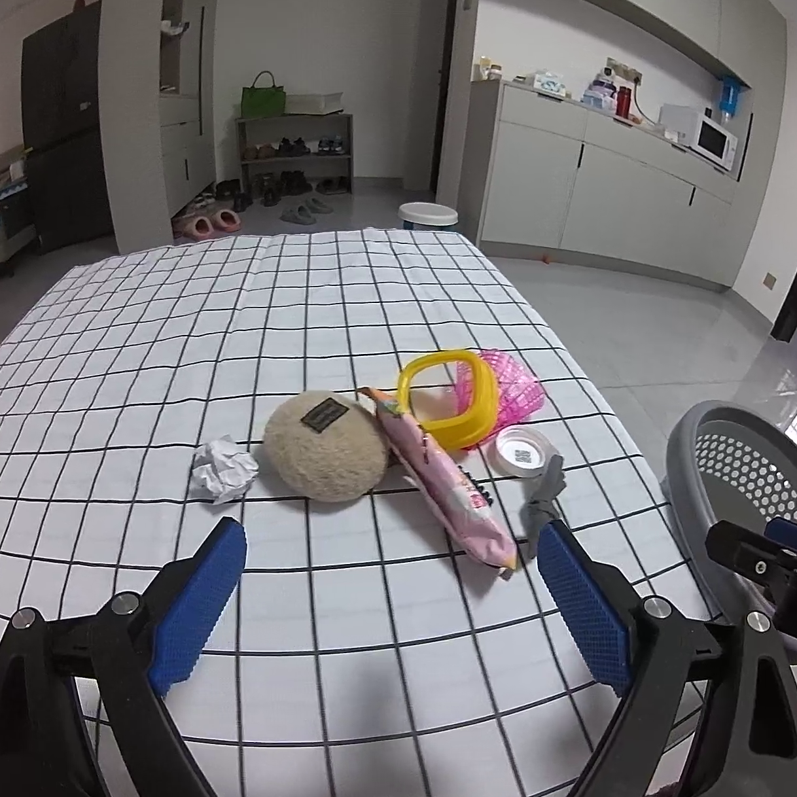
Find the true width of the beige fuzzy pouch. In inches, please. Answer: 2.5 in
Taking depth into account, what's the distance between the grey rag at [543, 503] and the beige fuzzy pouch at [327, 455] in inches? Answer: 5.0 in
What's the camera depth reading for the beige fuzzy pouch in inches? Answer: 8.4 in
Which one is deeper in the image, the white lid or the crumpled paper ball? Answer: the white lid
What distance is there between the crumpled paper ball at [222, 468] and the pink snack wrapper at [445, 490] in inches? Answer: 4.9 in
